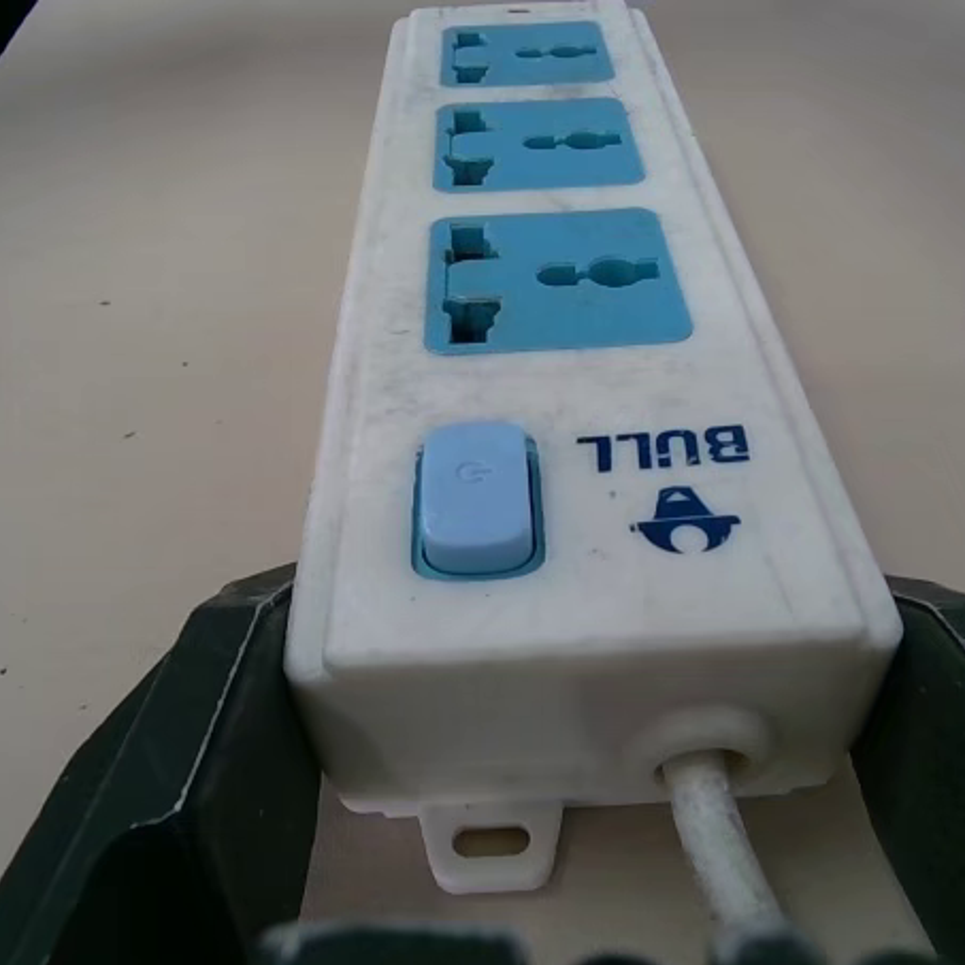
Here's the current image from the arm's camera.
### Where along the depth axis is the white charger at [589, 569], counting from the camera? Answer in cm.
About 7.7 cm.

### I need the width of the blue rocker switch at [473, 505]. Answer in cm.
Probably around 1.1 cm.

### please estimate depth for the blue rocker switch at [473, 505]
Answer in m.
0.079 m from the camera.

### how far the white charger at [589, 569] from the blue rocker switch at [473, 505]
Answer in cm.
Close to 1.2 cm.

